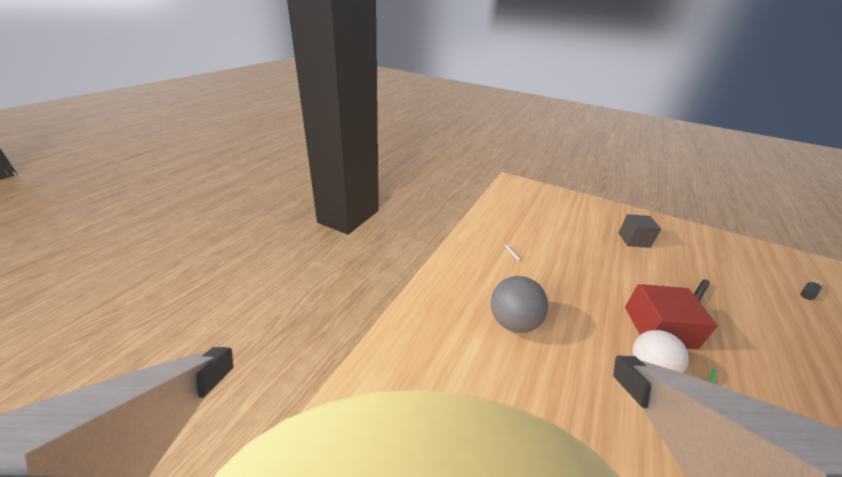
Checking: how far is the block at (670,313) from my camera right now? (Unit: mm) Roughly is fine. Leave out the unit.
323
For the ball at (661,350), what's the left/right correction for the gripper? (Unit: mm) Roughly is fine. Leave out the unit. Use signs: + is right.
192
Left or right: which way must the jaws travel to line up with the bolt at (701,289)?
right
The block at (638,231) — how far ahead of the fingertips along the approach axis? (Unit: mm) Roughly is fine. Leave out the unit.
356
